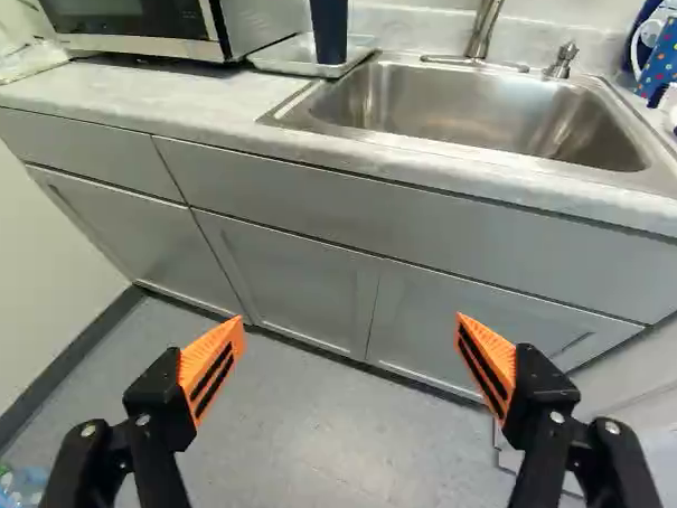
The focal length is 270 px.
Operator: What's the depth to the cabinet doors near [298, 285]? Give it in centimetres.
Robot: 70.6 cm.
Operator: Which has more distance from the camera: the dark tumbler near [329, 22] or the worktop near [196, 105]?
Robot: The dark tumbler.
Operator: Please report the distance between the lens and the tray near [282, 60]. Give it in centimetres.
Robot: 58.7 cm.
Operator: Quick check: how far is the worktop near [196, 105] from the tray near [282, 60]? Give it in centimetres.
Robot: 22.1 cm.
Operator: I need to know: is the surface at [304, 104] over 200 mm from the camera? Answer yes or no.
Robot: Yes.
